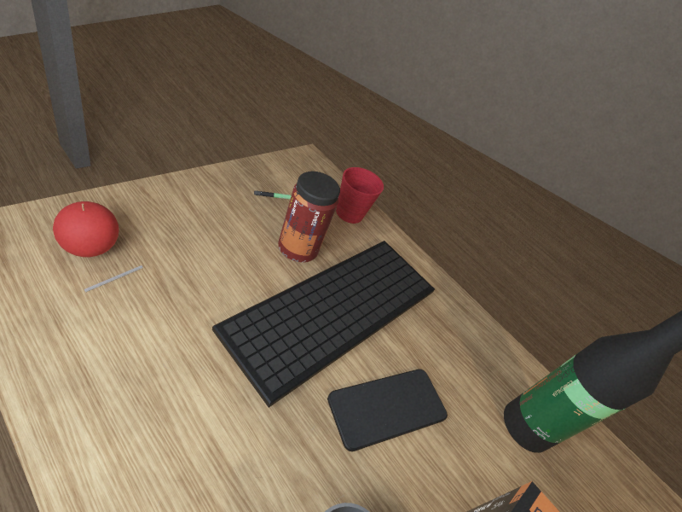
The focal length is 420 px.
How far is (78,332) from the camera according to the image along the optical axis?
505mm

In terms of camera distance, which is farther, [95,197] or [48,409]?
[95,197]

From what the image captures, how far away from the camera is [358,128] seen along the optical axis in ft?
8.957

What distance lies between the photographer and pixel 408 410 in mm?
560

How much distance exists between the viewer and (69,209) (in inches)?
21.18

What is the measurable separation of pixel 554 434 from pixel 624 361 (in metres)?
0.150

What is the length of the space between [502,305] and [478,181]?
105.4 centimetres

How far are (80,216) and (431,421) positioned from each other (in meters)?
0.533

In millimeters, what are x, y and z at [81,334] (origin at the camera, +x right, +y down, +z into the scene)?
(-315, 95, 505)

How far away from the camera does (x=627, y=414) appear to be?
1768mm

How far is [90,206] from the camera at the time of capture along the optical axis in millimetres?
551

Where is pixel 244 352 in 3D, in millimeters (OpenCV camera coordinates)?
(-124, 124, 534)

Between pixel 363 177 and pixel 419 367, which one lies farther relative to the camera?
pixel 363 177

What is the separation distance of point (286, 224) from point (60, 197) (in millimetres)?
342

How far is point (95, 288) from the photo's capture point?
549 mm

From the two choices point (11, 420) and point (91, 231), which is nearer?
point (11, 420)

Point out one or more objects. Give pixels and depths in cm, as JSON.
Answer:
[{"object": "keyboard", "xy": [320, 319], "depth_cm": 60.5}, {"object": "cup", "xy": [355, 200], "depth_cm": 74.8}, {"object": "phone", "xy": [385, 409], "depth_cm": 55.1}]

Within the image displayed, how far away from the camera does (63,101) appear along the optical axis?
153.5 cm
